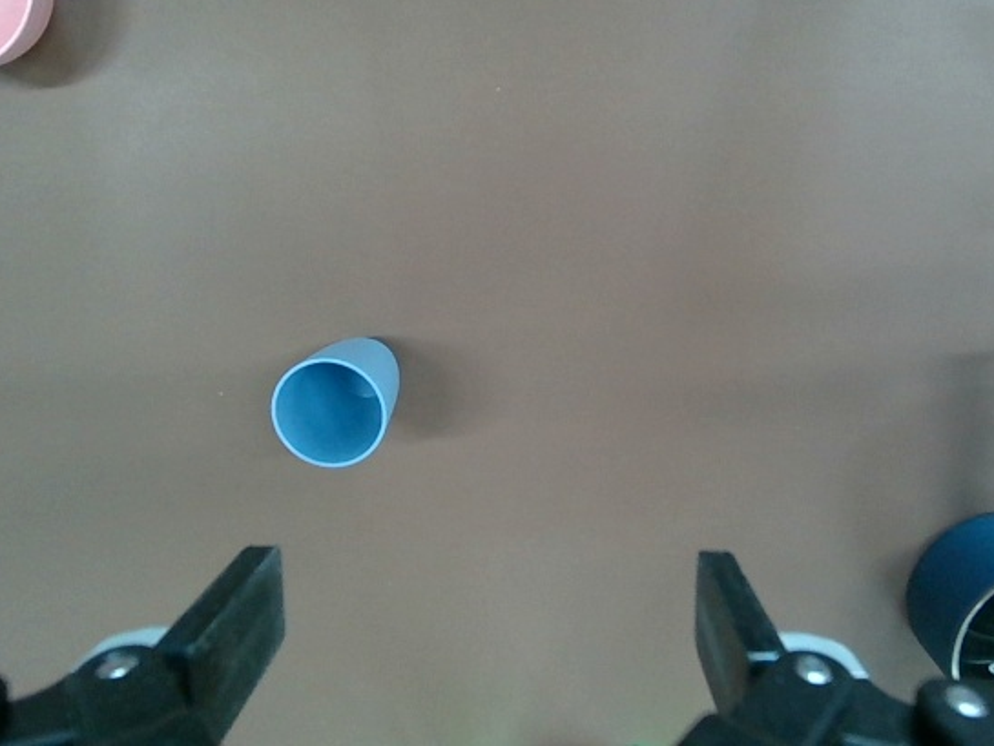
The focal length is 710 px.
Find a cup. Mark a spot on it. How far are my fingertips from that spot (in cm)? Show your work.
Where the fingertips would meet: pixel (496, 568), depth ~ 16.4 cm
Cup: pixel (332, 404), depth ~ 54.5 cm
Forward = object depth - fingertip depth = 54.5 - 16.4 = 38.1 cm
Right of the fingertips ~ -15.1 cm
Down from the fingertips ~ 1.2 cm
Straight-line distance = sqrt(forward**2 + right**2 + down**2) = sqrt(38.1**2 + (-15.1)**2 + 1.2**2) = 41.0 cm
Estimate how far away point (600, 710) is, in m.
0.643
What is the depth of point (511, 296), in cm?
56.4
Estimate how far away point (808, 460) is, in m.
0.593
